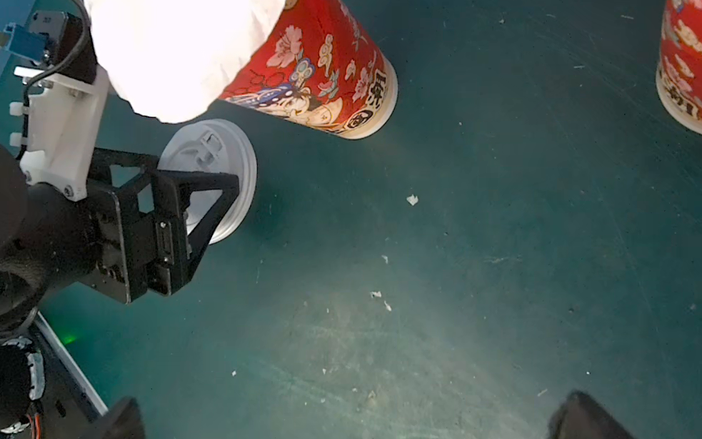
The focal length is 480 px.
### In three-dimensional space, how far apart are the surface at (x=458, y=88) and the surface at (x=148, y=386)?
31.3 cm

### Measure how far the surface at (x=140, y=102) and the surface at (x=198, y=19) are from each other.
3.6 cm

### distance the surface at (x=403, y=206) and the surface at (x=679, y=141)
15.1 cm

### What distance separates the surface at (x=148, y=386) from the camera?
38.5 cm

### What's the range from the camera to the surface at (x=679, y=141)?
24.9 cm

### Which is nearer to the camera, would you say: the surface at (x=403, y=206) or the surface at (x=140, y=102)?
the surface at (x=140, y=102)

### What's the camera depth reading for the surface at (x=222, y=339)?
35.9 cm

